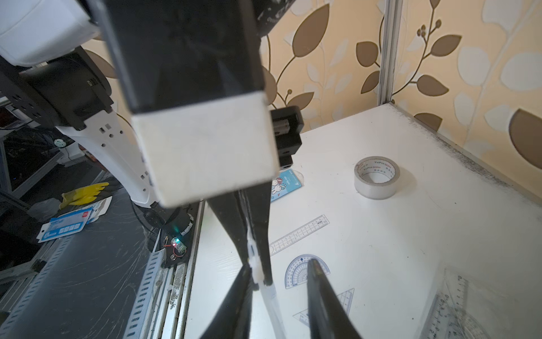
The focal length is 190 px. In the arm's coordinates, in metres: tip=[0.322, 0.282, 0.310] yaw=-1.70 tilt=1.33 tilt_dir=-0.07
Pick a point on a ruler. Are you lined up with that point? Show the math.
Ruler: pixel (320, 221)
Spot straight below the gripper: below the image
Gap right in the image: about 0.030 m
Gap up in the image: about 0.217 m
Image right, in the arm's axes = (cos(yaw), sin(yaw)) = (cos(-1.70), sin(-1.70)) = (-0.129, -0.992)
Image up, in the arm's axes = (-sin(yaw), cos(yaw)) = (0.992, -0.129)
Move = gap right * image right + gap up * image up = 0.030 * (-0.129, -0.992) + 0.217 * (0.992, -0.129) = (0.211, -0.058) m
Goal = tip + move = (0.322, 0.282) + (0.211, -0.058) = (0.533, 0.224) m
Length of the move = sqrt(0.211^2 + (-0.058)^2) = 0.219 m
Lined up (within 0.02 m)? 0.219 >= 0.02, so no
